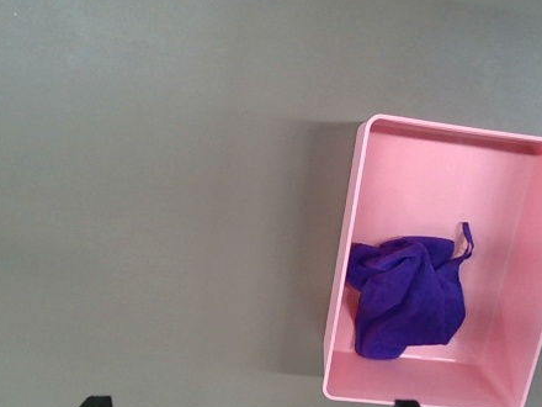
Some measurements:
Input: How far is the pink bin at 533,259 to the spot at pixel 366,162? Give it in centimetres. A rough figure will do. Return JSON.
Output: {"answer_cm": 23}
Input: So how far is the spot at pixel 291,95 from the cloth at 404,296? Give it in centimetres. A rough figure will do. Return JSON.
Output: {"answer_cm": 28}
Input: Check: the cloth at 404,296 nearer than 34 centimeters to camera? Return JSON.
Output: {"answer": false}
